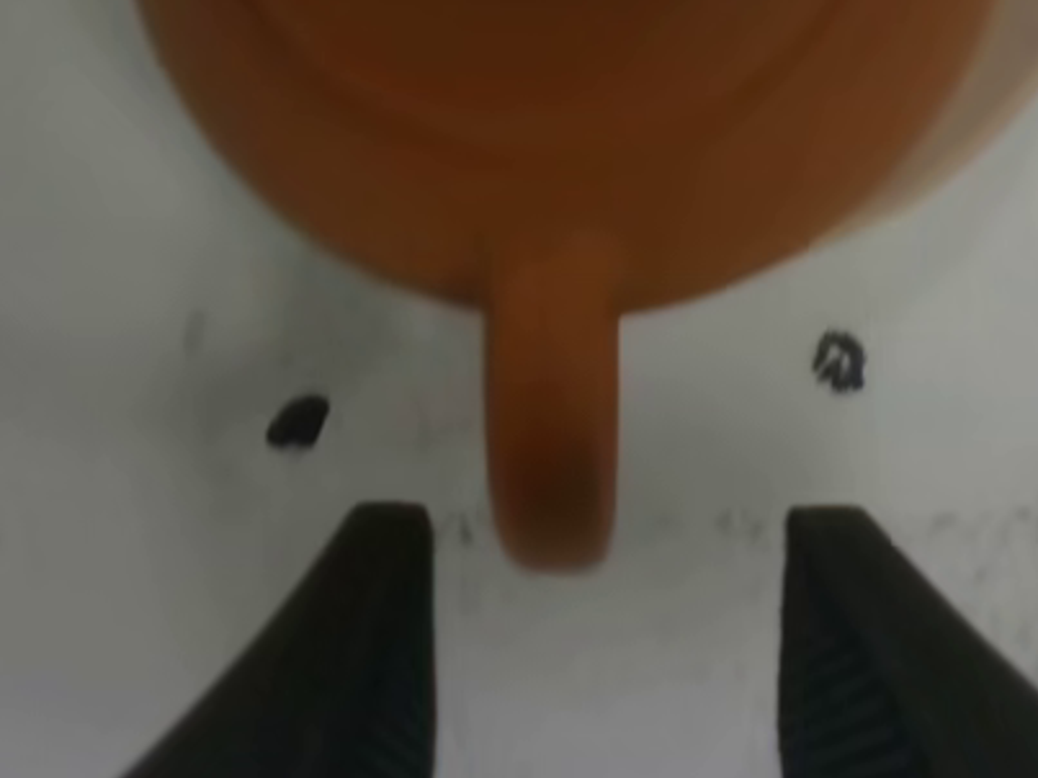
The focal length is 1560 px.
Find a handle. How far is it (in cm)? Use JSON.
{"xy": [552, 318], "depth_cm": 14.2}
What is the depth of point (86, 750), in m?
0.214
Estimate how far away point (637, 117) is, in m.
0.136
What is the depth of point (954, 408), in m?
0.194
